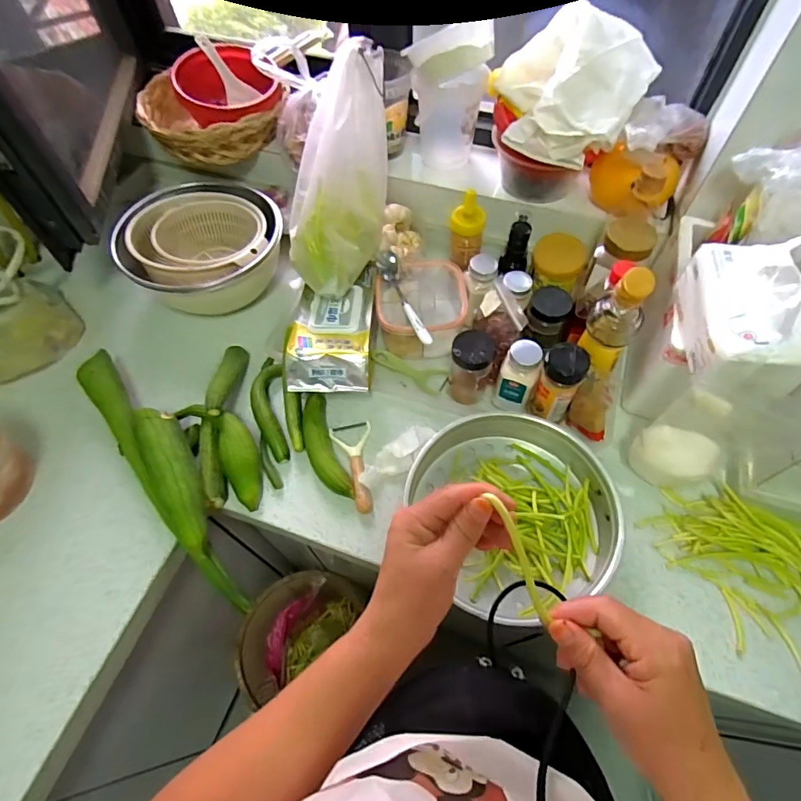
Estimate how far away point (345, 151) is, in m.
0.622
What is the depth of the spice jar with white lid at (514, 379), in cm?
67.0
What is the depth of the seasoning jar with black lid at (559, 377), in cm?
63.6
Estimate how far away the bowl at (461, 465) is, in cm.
60.6
